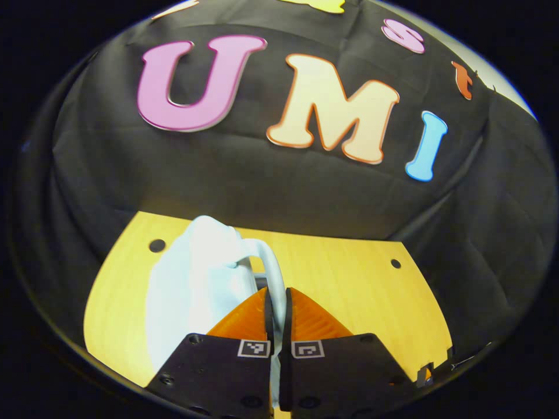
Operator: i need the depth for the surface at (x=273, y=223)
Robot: 59.7cm.
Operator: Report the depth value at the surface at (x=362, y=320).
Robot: 38.1cm.
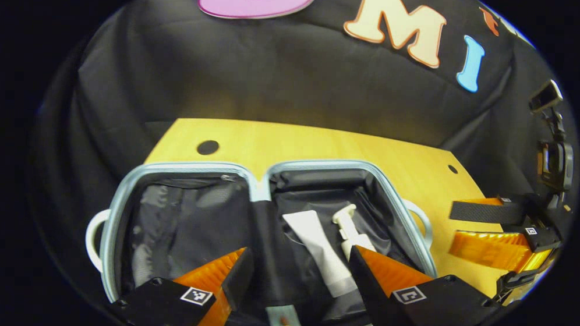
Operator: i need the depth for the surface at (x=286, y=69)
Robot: 39.2cm.
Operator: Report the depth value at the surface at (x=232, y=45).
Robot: 32.6cm.
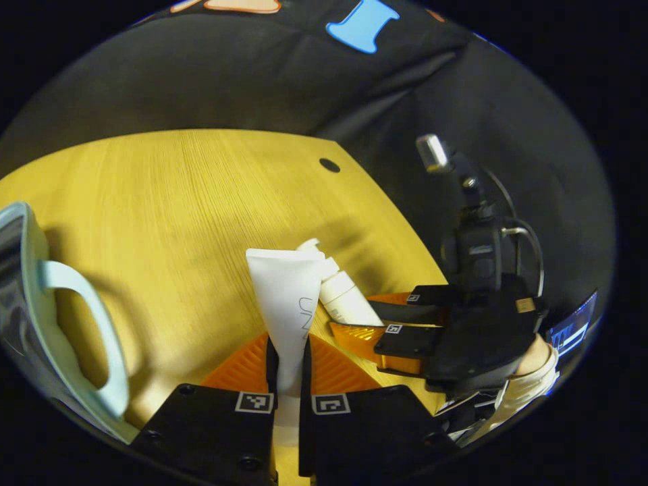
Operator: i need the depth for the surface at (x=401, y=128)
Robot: 64.3cm.
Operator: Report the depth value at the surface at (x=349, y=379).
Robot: 8.6cm.
